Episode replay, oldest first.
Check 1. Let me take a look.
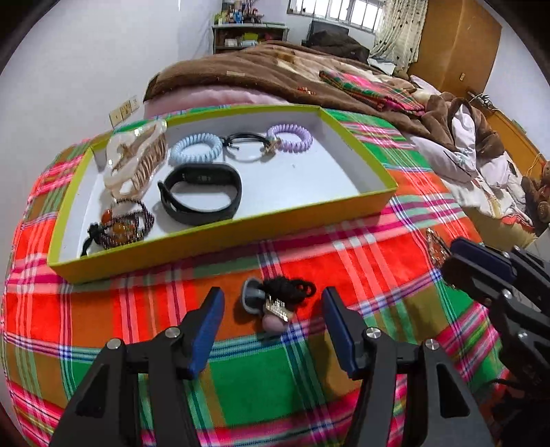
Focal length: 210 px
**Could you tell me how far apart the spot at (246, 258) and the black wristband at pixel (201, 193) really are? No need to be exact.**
7 cm

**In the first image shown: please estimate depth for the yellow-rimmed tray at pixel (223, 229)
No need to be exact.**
12 cm

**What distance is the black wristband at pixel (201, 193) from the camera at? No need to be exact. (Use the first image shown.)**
16 cm

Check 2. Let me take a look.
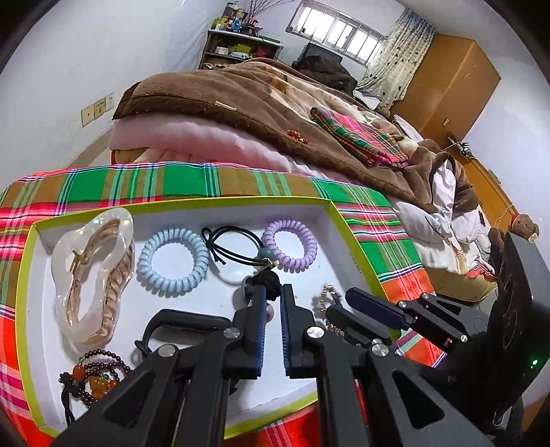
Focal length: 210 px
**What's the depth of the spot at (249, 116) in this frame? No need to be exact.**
34 cm

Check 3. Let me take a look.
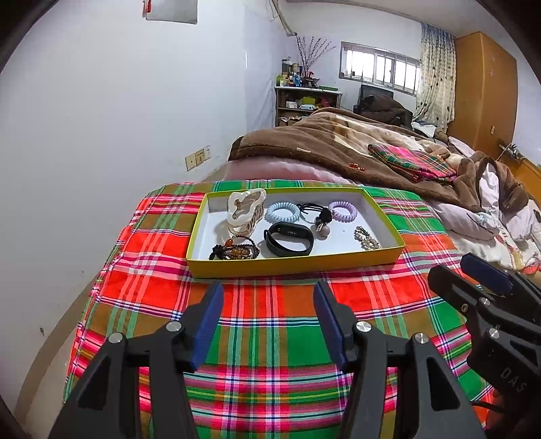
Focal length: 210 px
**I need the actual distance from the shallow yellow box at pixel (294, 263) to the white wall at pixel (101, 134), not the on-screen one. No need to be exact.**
90 cm

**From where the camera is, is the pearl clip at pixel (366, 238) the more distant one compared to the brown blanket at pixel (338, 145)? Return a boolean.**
false

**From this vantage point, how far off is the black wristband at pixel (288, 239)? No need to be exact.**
29 cm

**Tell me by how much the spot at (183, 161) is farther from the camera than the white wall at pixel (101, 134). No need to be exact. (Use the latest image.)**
54 cm

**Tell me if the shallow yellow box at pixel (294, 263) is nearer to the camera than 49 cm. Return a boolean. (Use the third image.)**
true

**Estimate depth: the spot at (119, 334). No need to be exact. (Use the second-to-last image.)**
10 cm

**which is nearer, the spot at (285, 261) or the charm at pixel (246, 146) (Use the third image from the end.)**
the spot at (285, 261)

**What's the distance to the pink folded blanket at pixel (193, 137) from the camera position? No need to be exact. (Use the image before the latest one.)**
30 cm

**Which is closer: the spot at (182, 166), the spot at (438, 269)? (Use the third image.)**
the spot at (438, 269)

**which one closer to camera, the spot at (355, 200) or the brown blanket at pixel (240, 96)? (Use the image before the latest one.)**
the spot at (355, 200)

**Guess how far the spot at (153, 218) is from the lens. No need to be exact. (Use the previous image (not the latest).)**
14 cm

